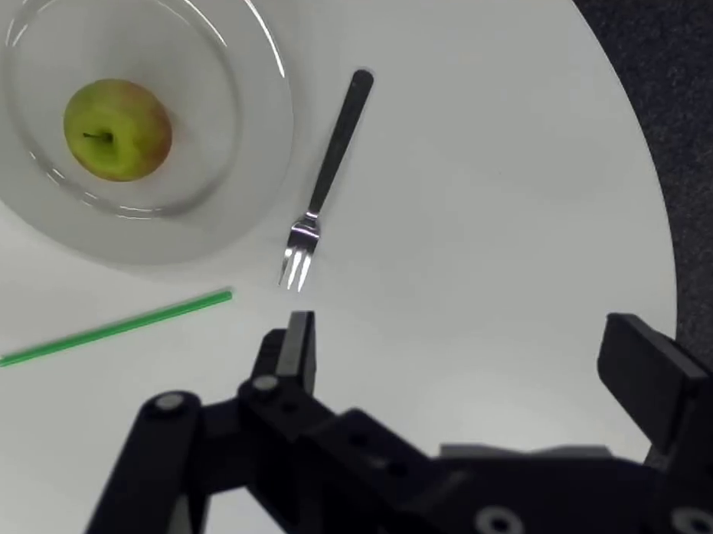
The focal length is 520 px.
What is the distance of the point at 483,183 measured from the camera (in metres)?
0.433

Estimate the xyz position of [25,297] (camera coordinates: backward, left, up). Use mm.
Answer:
(-487, 309, -29)

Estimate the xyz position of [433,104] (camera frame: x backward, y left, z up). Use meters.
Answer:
(-0.404, -0.059, 0.126)

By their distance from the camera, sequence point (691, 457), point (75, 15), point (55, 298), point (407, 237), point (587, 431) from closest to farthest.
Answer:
1. point (691, 457)
2. point (75, 15)
3. point (407, 237)
4. point (55, 298)
5. point (587, 431)

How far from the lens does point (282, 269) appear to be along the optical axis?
46.6 cm

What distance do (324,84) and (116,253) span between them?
0.223 m

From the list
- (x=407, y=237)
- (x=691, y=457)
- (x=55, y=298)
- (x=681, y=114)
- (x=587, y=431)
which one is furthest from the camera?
(x=681, y=114)

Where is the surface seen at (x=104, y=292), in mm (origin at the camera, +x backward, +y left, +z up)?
(-484, 233, -24)

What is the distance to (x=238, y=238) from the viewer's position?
0.433 metres

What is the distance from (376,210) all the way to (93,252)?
0.240m

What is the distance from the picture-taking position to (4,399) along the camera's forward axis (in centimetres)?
54.5

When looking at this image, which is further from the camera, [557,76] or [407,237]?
[407,237]

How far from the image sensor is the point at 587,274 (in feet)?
1.550

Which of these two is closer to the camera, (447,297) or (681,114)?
(447,297)

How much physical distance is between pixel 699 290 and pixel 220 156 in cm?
138.8

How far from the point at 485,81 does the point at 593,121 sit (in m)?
0.092

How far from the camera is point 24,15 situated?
0.362m

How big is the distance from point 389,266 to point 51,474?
0.464 m

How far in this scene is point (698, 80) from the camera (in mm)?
1134

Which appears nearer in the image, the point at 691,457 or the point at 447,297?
the point at 691,457

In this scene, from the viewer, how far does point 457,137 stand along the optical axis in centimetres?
41.6

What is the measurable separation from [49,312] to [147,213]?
0.158 meters

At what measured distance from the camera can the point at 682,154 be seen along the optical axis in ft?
3.957
